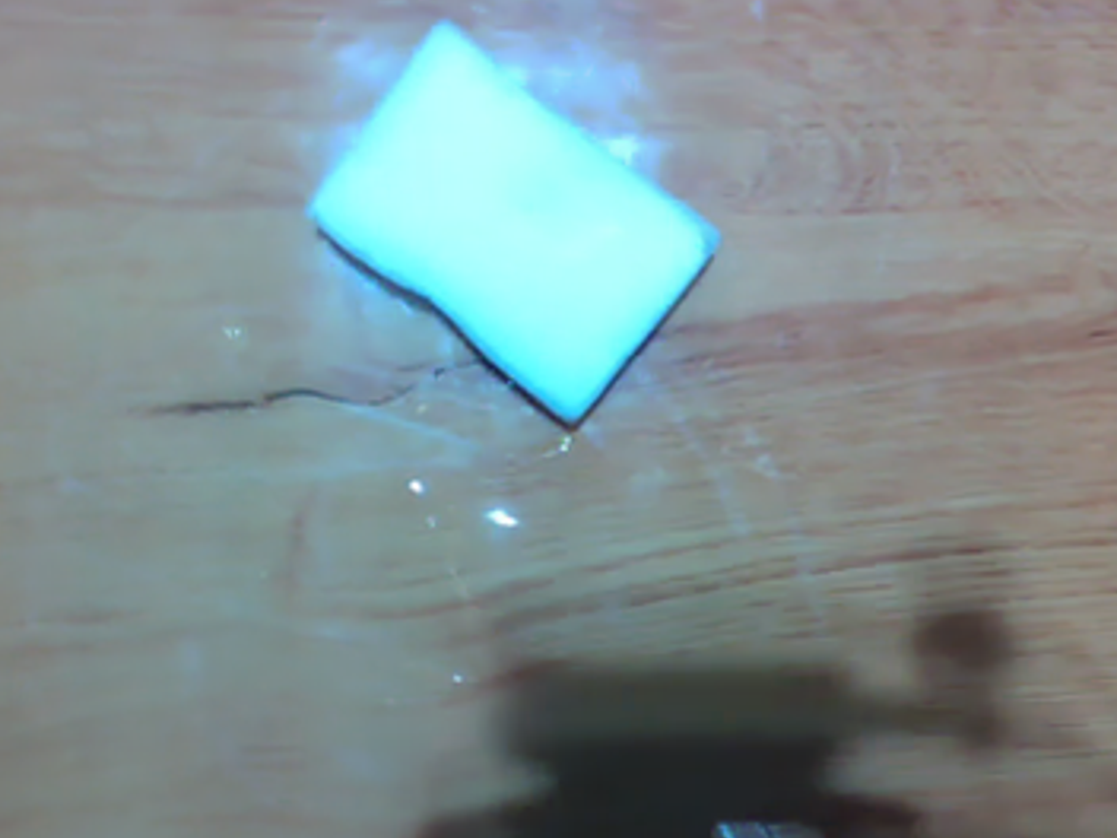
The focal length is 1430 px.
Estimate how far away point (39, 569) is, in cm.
42.4
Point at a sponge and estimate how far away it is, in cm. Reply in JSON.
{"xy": [477, 198], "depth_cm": 38.9}
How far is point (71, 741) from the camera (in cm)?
42.9
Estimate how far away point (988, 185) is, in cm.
41.7
